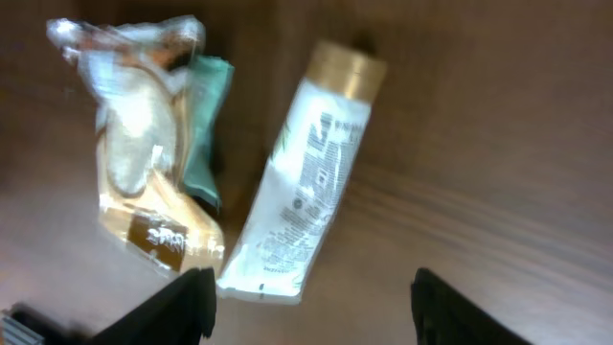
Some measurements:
Which one is closer to the lens, point x=81, y=133 or point x=290, y=134, in this image?
=> point x=290, y=134
Which one is closer up, point x=80, y=212 or point x=471, y=147?
=> point x=471, y=147
Where along the depth axis is point x=74, y=159, counting from the camera, in mm? No need to be exact.
=> 352 millimeters
Which one is farther, camera-wise: point x=348, y=78 or point x=37, y=69?
=> point x=37, y=69
How far is point x=348, y=78 away from point x=290, y=134, in mm? No need to be exact.
=> 55 millimeters
